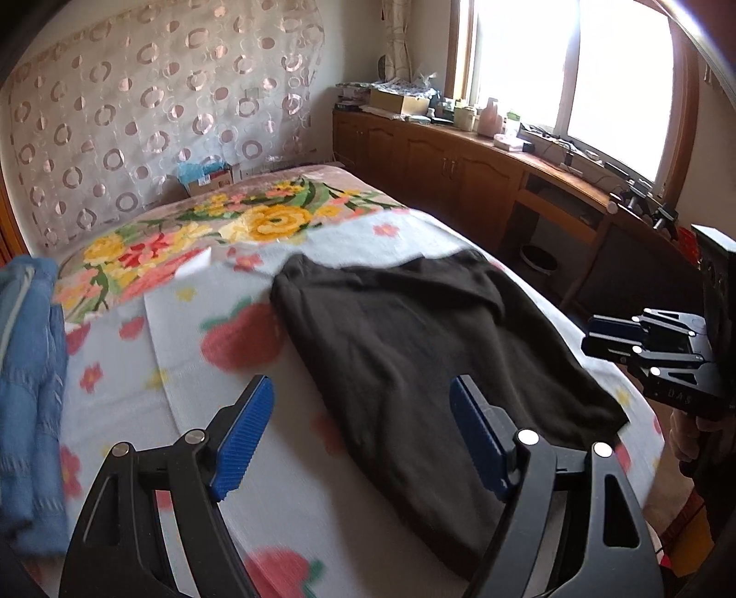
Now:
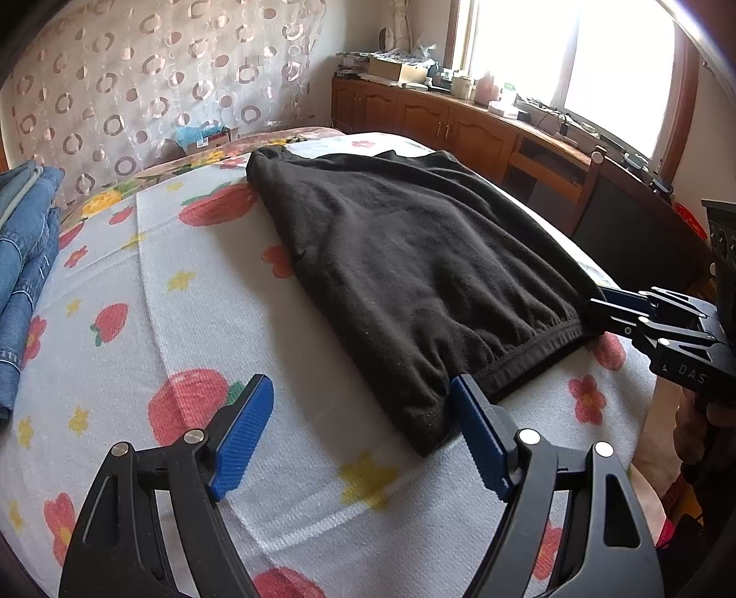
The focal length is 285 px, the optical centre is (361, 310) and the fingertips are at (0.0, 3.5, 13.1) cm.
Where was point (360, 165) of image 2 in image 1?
[392, 284]
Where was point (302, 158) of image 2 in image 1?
[328, 271]
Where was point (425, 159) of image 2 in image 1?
[451, 259]
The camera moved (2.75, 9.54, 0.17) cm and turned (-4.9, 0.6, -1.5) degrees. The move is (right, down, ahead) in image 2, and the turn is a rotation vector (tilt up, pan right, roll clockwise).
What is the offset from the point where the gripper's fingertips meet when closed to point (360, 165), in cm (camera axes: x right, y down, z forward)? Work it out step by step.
Same point in image 1: (392, 284)
Lens distortion: too large to triangulate
Depth ≈ 24.4 cm
Right of the camera ≈ 0.0 cm
Down from the camera ≈ -13.6 cm
Offset = (right, down, depth) − fingertips = (0.0, -13.6, 24.4) − (0.0, 3.5, 13.1) = (0.0, -17.1, 11.3) cm
Would closing now pinch that exact spot? no
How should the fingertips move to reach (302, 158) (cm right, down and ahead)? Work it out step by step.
Same point in image 1: (328, 271)
Lens distortion: too large to triangulate
Depth ≈ 24.8 cm
Right of the camera ≈ -5.7 cm
Down from the camera ≈ -14.9 cm
Offset = (right, down, depth) − fingertips = (-5.7, -14.9, 24.8) − (0.0, 3.5, 13.1) = (-5.7, -18.4, 11.7) cm
Would closing now pinch that exact spot? no
